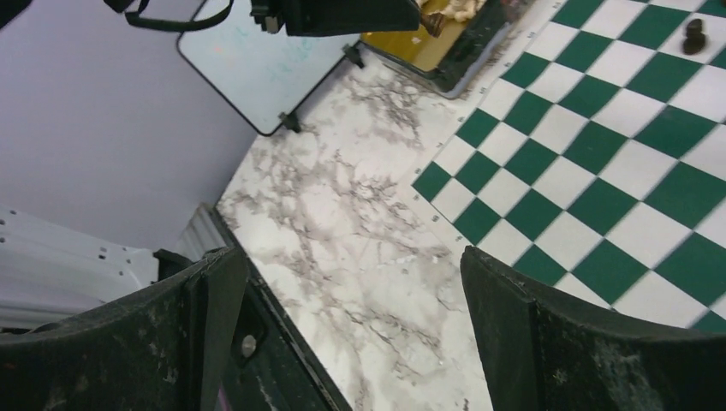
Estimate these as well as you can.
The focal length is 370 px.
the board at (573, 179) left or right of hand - right
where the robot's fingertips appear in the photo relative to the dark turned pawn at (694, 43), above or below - below
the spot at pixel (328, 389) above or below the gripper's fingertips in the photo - below
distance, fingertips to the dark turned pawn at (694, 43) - 32.7 cm
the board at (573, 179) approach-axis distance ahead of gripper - 13.9 cm
